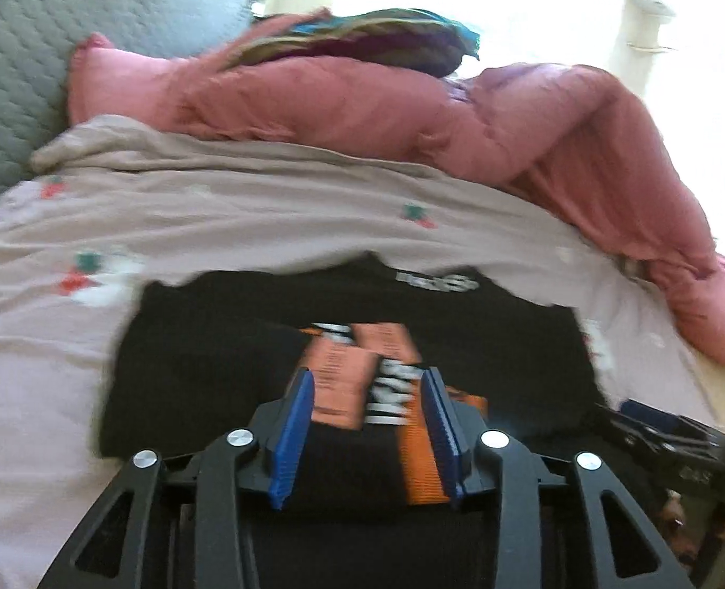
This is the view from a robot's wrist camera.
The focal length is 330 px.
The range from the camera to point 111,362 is 17.8 centimetres.
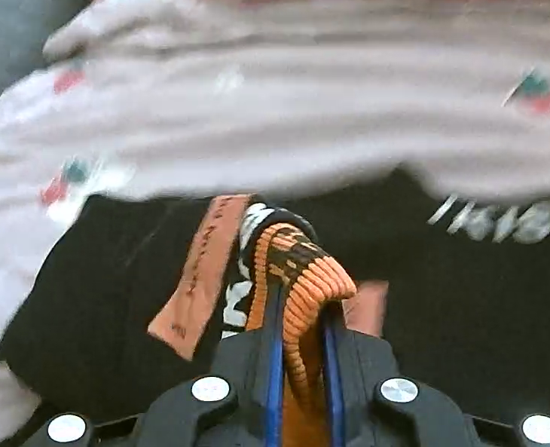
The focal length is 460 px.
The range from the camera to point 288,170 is 35.0 centimetres.
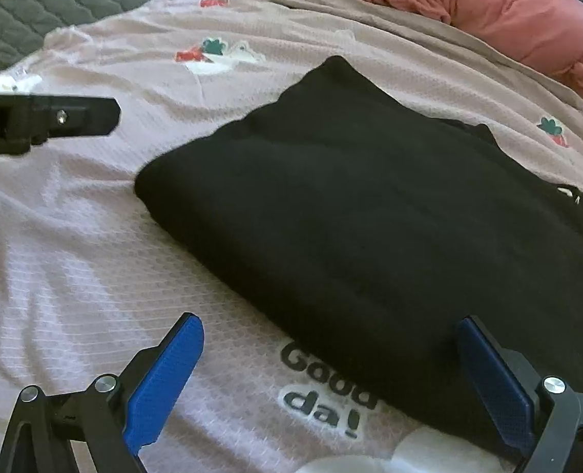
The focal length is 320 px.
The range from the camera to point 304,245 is 12.7 centimetres.
